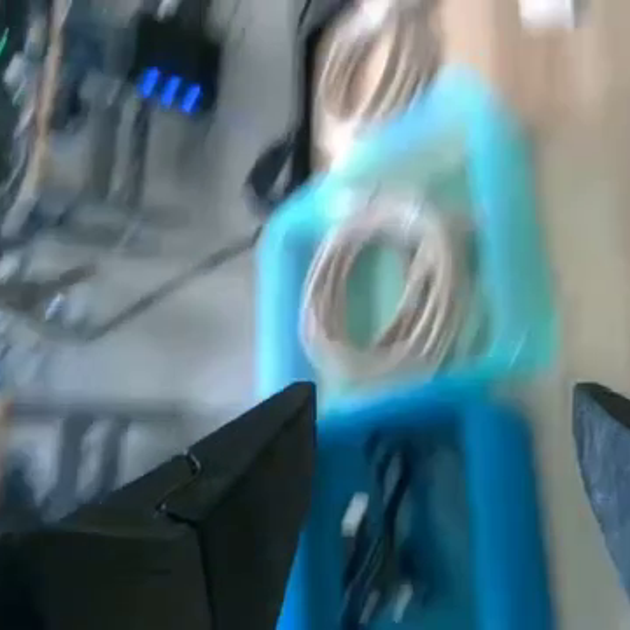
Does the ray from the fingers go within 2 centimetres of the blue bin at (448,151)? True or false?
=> false
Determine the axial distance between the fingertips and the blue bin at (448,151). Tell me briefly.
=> Roughly 34 centimetres ahead of the tips.
